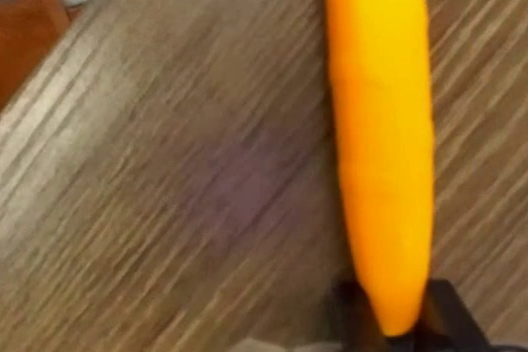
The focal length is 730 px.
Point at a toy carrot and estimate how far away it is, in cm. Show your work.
Location: (381, 88)
Endpoints: (332, 115), (432, 110)
Size in pixels = √((432 − 332)² + (115 − 110)²) = 100 px
Real size ≈ 2.1 cm
Depth = focal length × real size / size in pixels = 730 × 2.1 / 100 = 15.3 cm
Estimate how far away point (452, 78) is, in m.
0.169
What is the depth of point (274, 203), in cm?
16.9
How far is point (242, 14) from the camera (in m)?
0.161
